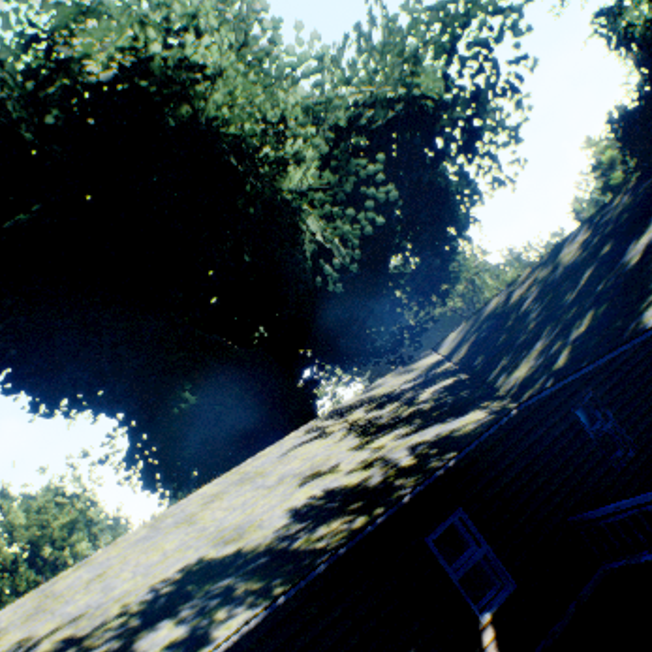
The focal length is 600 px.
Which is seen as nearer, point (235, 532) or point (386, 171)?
point (235, 532)

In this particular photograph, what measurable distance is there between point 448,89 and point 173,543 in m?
16.7

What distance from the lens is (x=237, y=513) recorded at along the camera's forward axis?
10792 mm

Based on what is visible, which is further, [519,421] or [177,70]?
[177,70]

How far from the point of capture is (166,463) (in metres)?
28.2

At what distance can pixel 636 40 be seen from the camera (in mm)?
80964

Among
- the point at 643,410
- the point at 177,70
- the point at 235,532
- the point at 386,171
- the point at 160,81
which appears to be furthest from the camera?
the point at 386,171

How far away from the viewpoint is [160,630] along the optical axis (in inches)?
289

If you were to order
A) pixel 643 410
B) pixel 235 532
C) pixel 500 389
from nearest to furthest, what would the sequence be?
pixel 235 532 → pixel 500 389 → pixel 643 410

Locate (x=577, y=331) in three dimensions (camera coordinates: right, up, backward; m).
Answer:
(4.23, -0.13, -10.33)

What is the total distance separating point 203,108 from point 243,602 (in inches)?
594

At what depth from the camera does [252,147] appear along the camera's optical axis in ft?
56.9

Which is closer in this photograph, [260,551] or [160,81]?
[260,551]

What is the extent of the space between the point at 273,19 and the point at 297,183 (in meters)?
7.61

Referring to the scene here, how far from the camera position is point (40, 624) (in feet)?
30.6

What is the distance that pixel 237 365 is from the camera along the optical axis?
24.3m

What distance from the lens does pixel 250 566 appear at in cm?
818

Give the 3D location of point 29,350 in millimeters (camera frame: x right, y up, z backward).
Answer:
(-10498, -915, -20828)

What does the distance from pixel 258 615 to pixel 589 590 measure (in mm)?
6719

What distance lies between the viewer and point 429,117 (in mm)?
23399

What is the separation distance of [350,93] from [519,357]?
1432cm

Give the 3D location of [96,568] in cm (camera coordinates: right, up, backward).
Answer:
(-443, -468, -1109)

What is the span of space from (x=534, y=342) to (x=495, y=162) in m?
13.3
